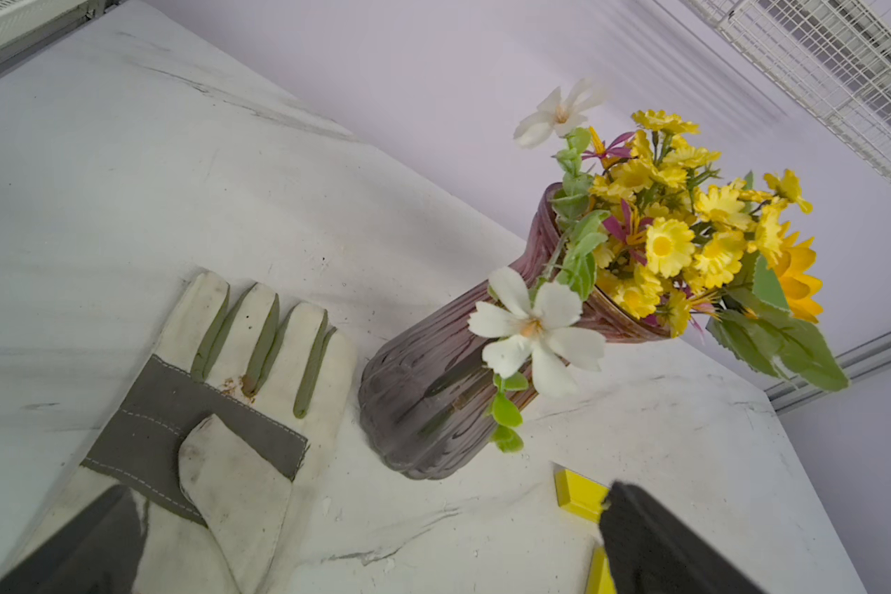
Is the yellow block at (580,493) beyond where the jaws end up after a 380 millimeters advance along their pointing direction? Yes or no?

no

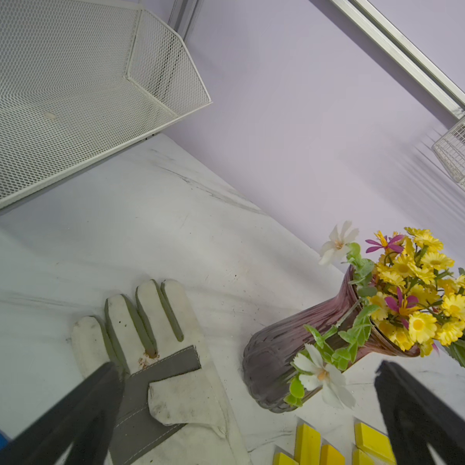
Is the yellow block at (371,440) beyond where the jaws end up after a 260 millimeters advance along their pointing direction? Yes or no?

no

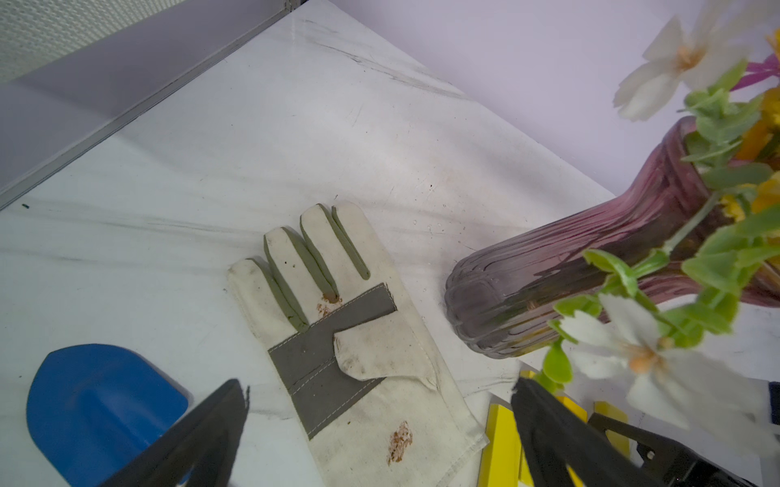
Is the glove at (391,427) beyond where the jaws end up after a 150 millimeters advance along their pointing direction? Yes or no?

no

